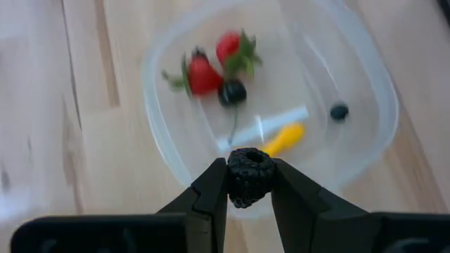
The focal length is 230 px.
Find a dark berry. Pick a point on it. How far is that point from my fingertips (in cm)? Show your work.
Where the fingertips would meet: pixel (248, 168), depth ≈ 11.0 cm
Dark berry: pixel (250, 175), depth ≈ 9.1 cm
Ahead = object depth - fingertip depth = 9.1 - 11.0 = -1.9 cm
Right of the fingertips ≈ -0.1 cm
Down from the fingertips ≈ 0.0 cm
Total distance = √(ahead² + right² + down²) = √((-1.9)² + (-0.1)² + 0.0²) = 1.9 cm
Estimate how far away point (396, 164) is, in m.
0.198
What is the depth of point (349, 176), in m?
0.200
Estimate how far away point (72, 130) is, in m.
0.222
